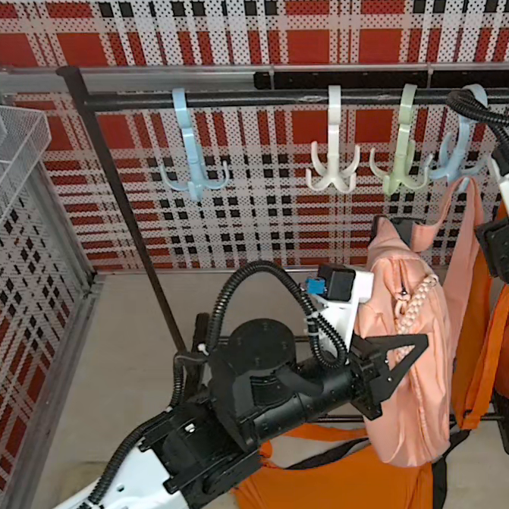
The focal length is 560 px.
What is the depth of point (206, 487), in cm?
47.3
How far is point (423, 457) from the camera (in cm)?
67.2
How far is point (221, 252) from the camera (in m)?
1.262
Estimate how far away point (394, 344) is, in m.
0.553
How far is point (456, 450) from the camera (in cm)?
95.8
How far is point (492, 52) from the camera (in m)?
0.905
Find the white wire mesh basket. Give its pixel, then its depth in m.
(0, 159), 0.812 m
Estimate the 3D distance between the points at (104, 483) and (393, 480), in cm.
52.3
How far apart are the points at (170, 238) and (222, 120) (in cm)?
32.8
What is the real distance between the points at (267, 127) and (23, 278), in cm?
53.8
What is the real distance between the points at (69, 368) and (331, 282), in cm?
79.7
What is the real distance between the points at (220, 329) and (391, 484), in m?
0.521
